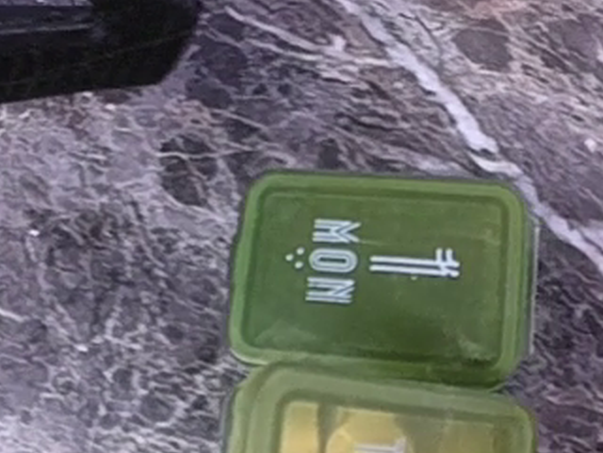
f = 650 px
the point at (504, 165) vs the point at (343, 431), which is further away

point at (504, 165)

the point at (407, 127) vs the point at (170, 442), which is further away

point at (407, 127)

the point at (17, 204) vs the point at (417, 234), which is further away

point at (17, 204)

